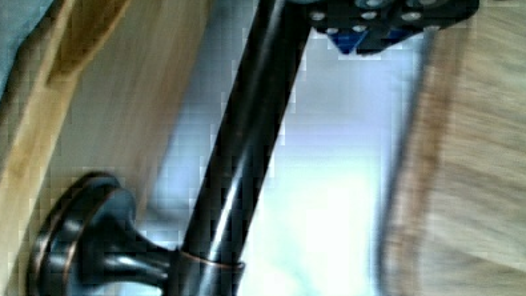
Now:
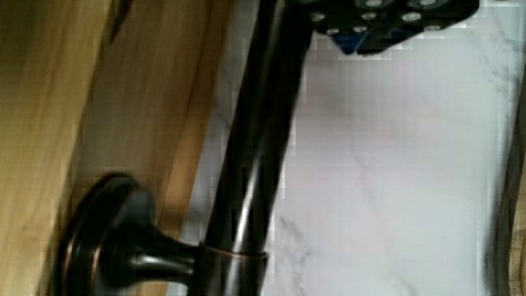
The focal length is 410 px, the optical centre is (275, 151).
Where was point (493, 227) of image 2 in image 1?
[377, 221]
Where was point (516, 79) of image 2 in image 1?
[410, 79]
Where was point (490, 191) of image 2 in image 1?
[377, 186]
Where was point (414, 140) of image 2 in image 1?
[308, 132]
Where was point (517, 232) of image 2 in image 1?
[396, 227]
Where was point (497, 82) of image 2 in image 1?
[391, 81]
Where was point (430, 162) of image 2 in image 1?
[322, 154]
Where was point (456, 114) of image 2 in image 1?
[350, 109]
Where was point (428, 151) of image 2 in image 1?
[320, 144]
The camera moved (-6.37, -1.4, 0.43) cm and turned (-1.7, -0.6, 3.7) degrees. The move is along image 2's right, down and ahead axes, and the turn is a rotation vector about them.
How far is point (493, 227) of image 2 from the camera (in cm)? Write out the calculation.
Same point in image 1: (377, 221)
Lens distortion: small
Corrected for the turn = (377, 221) rotated by (1.7, 0.6, -3.7) degrees = (385, 202)
Shift in x = 385 - 493 = -108 px
Pixels from centre = 385 - 275 = 110 px
Depth = (focal length × move right - pixels from centre × move ahead) / shift = (410 × (-6.37) - 110 × 0.43) / (-108) = (-2611.7 - 47.3) / (-108) = -2659 / (-108) = 24.6 cm
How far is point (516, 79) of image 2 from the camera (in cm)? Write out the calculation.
Same point in image 1: (410, 79)
Lens distortion: small
Corrected for the turn = (410, 79) rotated by (1.7, 0.6, -3.7) degrees = (410, 57)
Shift in x = 410 - 516 = -106 px
Pixels from centre = 410 - 275 = 135 px
Depth = (focal length × move right - pixels from centre × move ahead) / shift = (410 × (-6.37) - 135 × 0.43) / (-106) = (-2611.7 - 58.05) / (-106) = -2669.75 / (-106) = 25.2 cm
